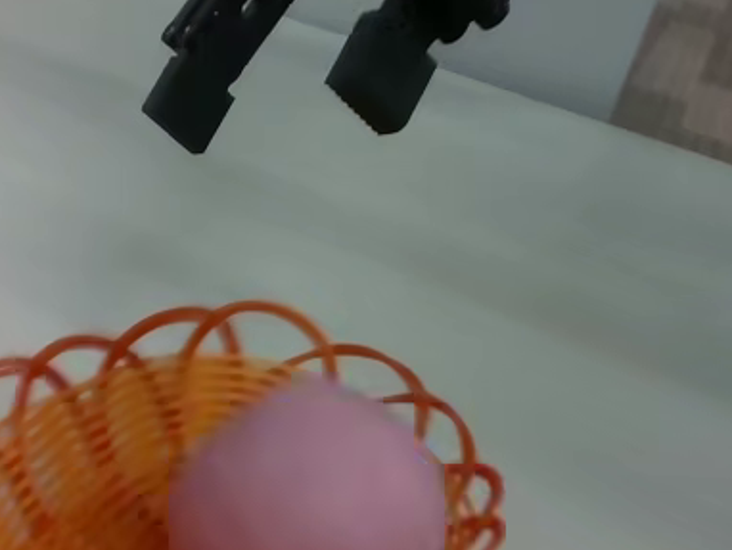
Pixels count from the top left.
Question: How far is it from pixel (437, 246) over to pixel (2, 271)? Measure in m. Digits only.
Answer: 0.195

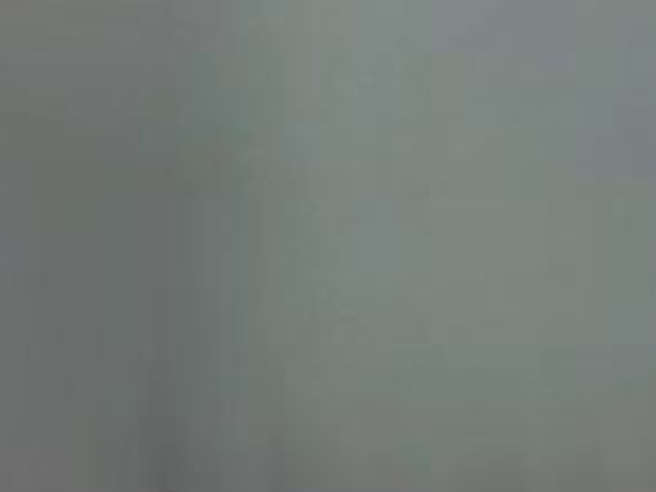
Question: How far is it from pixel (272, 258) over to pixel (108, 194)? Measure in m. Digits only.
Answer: 0.034

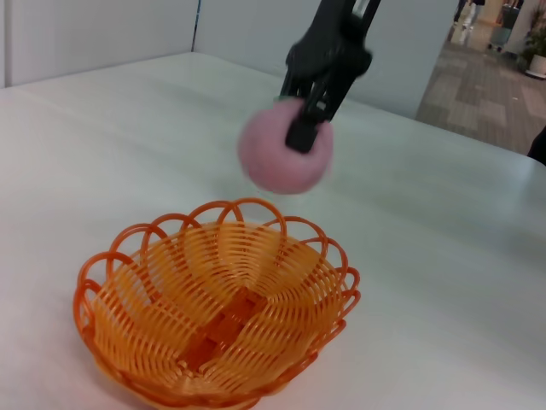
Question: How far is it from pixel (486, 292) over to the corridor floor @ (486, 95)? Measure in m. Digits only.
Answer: 2.794

